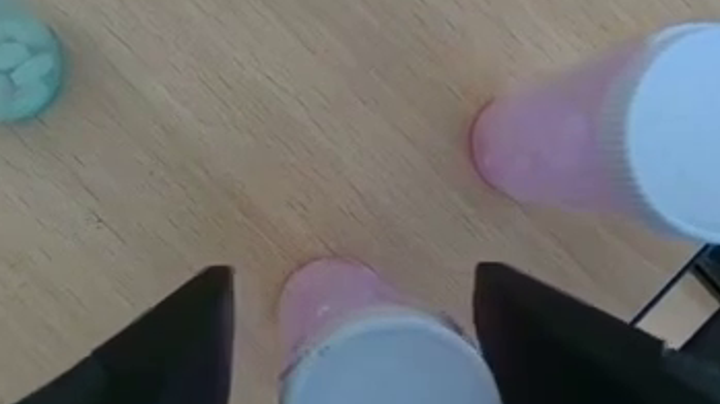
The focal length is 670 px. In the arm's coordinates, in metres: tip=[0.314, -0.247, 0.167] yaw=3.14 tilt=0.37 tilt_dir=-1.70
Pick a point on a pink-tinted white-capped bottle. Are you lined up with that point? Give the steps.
Pink-tinted white-capped bottle: at (384, 400)
Where the gripper would land: (362, 291)
Error right in the picture ≈ -0.003 m
Error up in the picture ≈ -0.006 m
Picture right, in the arm's axes = (cos(yaw), sin(yaw)) = (cos(3.14), sin(3.14)) = (-1.000, 0.002)
Picture up, in the arm's axes = (-sin(yaw), cos(yaw)) = (-0.002, -1.000)
Move = error right × picture right + error up × picture up = -0.003 × (-1.000, 0.002) + (-0.006) × (-0.002, -1.000) = (0.003, 0.006) m
Target = tip + move = (0.314, -0.247) + (0.003, 0.006) = (0.317, -0.241) m
Distance to move = √(0.003² + 0.006²) = 0.007 m
Lined up (within 0.02 m)? 0.007 < 0.02, so yes
